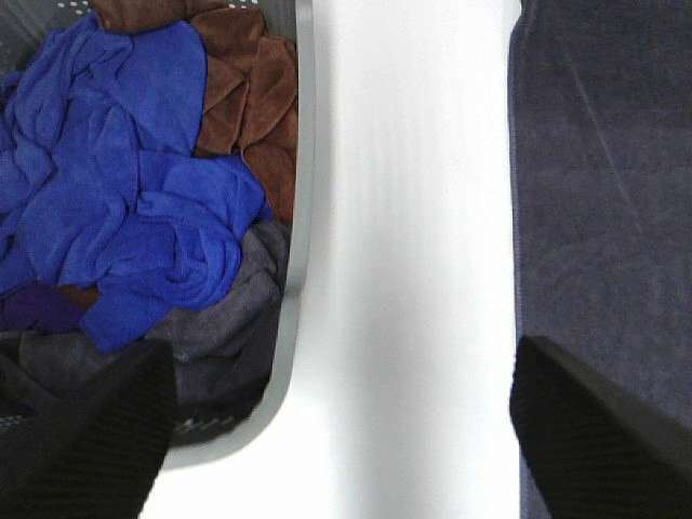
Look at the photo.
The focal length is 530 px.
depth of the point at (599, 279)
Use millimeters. 470 millimeters.
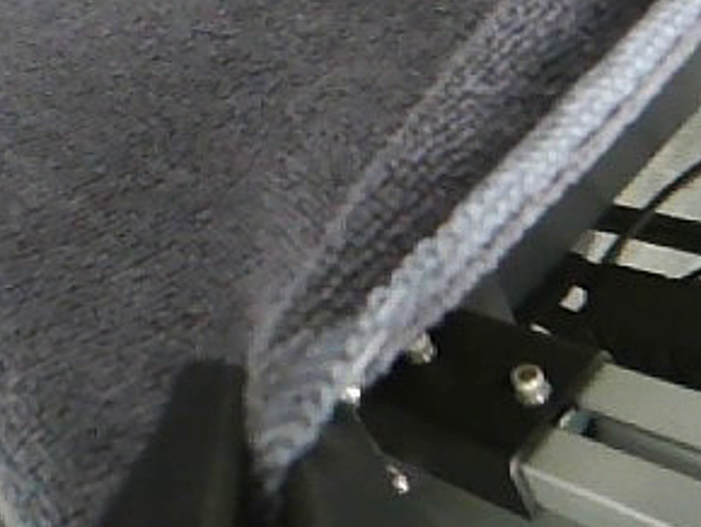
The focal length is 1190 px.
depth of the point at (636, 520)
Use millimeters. 300 millimeters.
